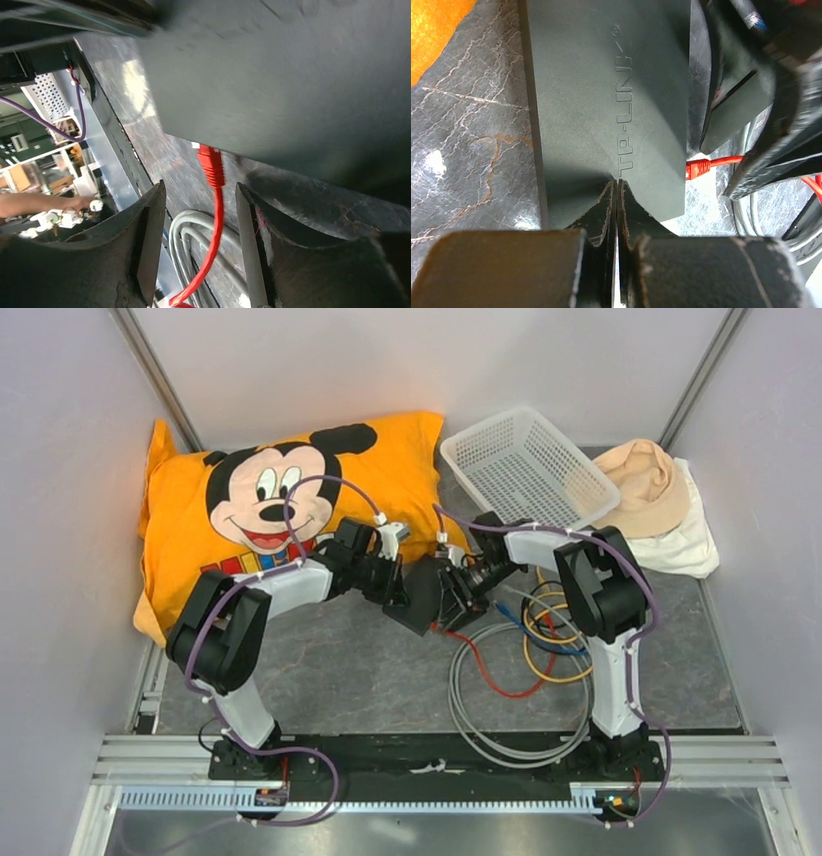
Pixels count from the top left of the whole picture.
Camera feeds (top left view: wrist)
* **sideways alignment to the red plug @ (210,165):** 5 mm right.
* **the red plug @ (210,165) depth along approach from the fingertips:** 7 mm.
